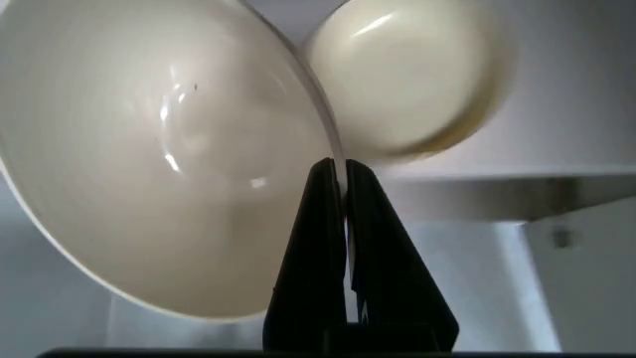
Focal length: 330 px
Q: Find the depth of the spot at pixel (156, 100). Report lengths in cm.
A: around 17.7 centimeters
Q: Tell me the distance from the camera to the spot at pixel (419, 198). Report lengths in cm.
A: around 51.9 centimeters
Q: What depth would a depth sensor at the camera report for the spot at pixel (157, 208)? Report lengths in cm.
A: around 18.2 centimeters
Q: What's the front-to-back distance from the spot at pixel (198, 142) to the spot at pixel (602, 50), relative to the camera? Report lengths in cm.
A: around 4.4 centimeters
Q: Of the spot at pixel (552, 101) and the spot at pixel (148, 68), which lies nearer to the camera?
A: the spot at pixel (148, 68)
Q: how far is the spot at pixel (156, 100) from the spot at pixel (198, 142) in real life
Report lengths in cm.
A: around 3.1 centimeters
